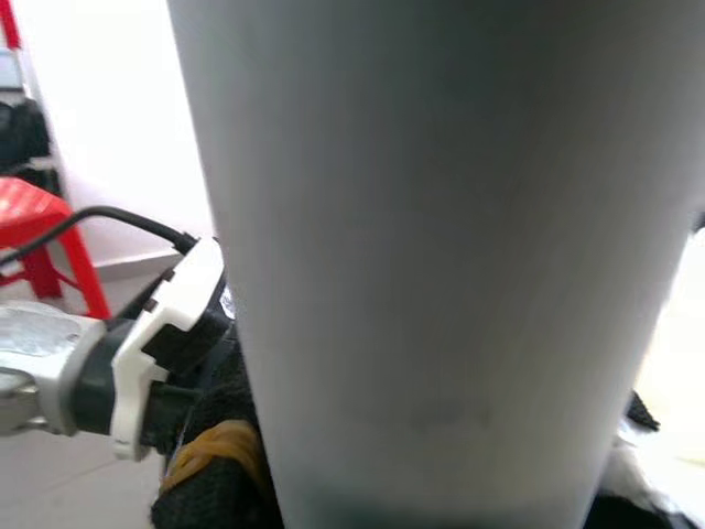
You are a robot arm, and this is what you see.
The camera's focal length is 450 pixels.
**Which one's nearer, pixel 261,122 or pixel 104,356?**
Pixel 261,122, I think.

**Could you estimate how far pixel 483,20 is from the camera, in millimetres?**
It's about 40 mm away.

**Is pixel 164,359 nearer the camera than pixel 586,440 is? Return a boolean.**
False

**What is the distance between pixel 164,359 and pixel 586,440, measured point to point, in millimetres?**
~142 mm

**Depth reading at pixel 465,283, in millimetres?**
I'd estimate 48 mm.

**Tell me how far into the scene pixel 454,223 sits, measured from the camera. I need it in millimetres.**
It's roughly 46 mm from the lens.

